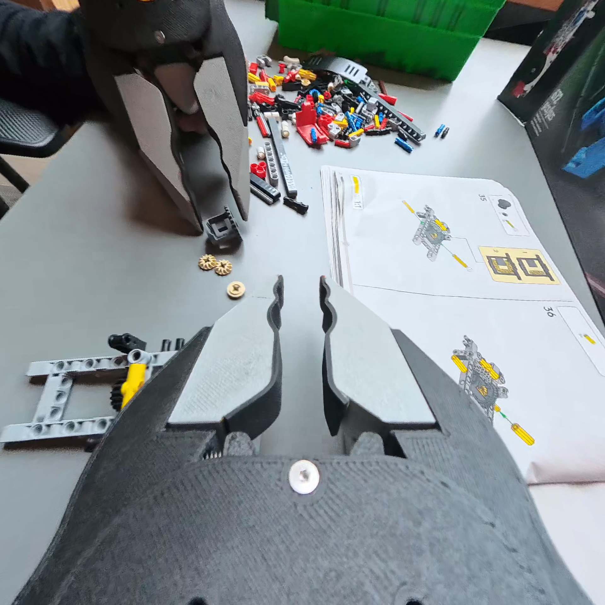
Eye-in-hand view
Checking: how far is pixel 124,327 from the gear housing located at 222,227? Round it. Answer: 0.10 m.
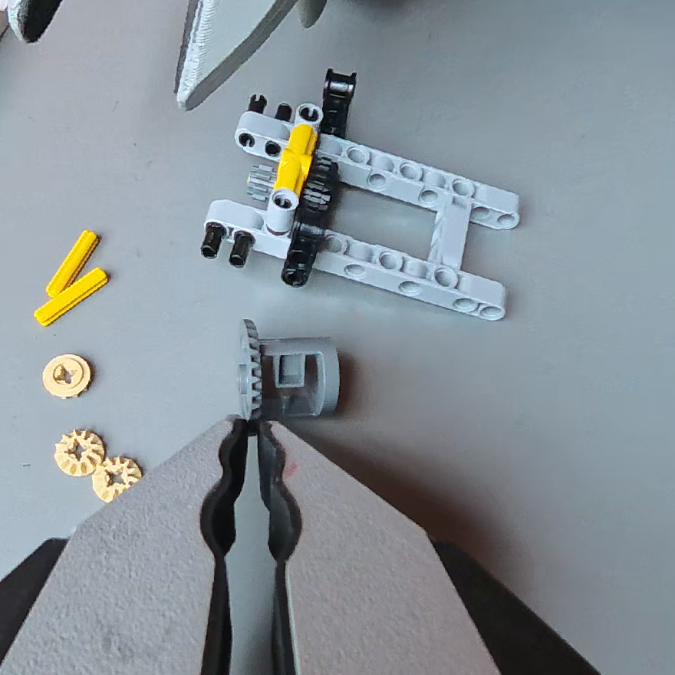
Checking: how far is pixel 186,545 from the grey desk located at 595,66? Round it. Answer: 0.22 m.
